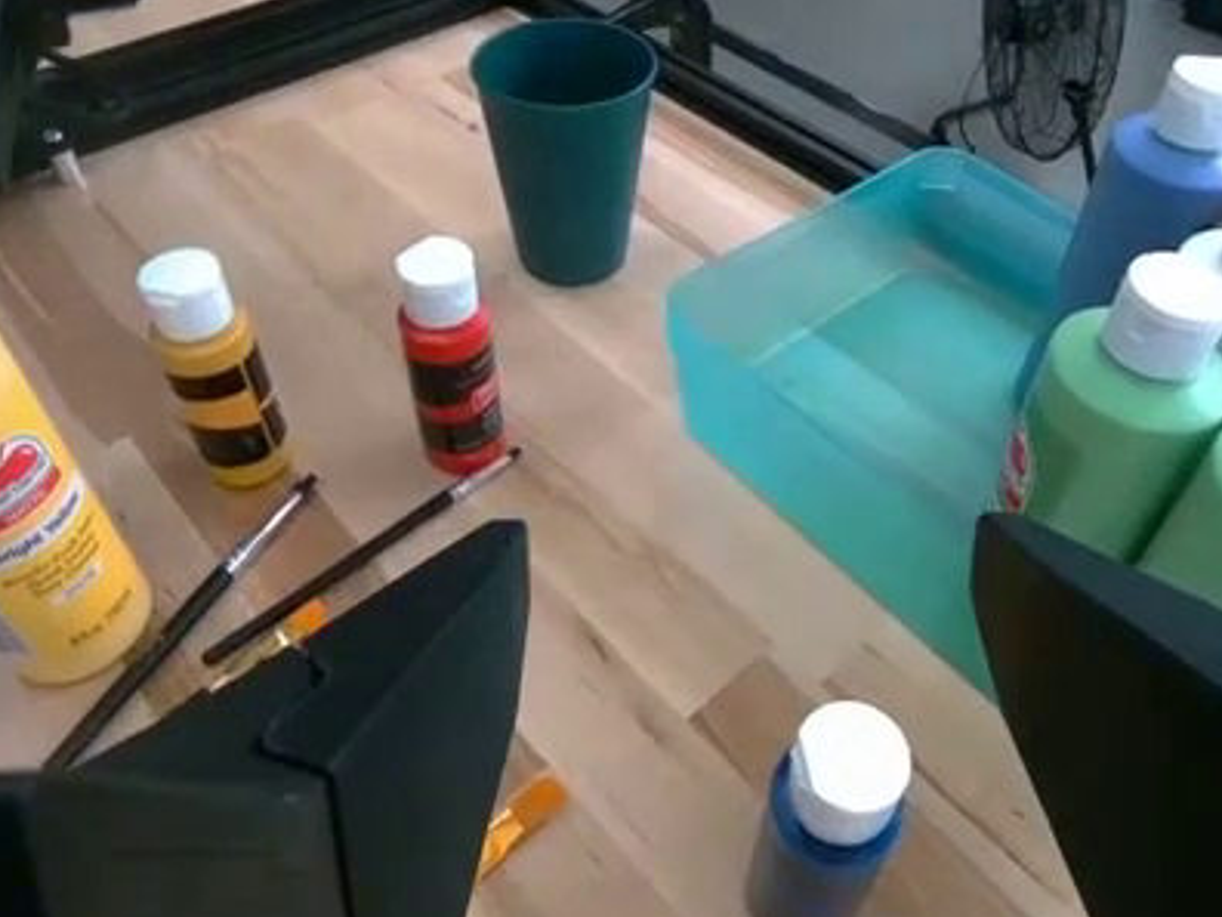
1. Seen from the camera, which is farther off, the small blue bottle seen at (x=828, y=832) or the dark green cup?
the dark green cup
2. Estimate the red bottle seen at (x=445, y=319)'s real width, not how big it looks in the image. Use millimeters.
around 31 mm
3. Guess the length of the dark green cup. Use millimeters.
around 124 mm
